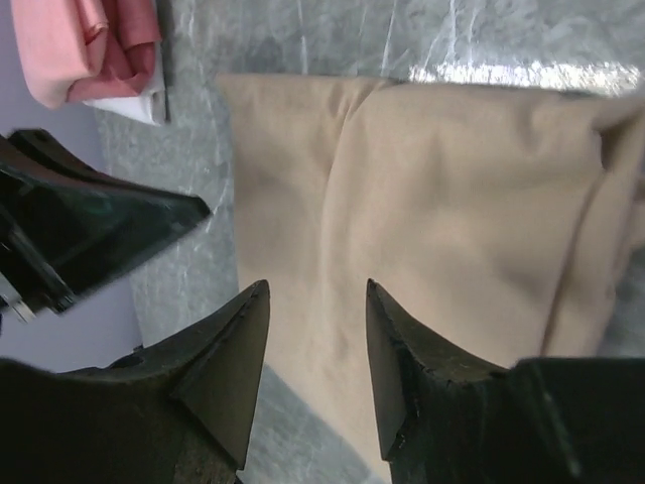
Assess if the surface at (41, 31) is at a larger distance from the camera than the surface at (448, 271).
yes

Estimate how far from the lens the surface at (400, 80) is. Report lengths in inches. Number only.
7.8

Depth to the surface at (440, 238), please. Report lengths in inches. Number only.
7.4

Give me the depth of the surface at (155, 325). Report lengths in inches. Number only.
25.1

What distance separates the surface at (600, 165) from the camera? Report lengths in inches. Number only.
5.3

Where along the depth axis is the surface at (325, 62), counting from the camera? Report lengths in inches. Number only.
9.0

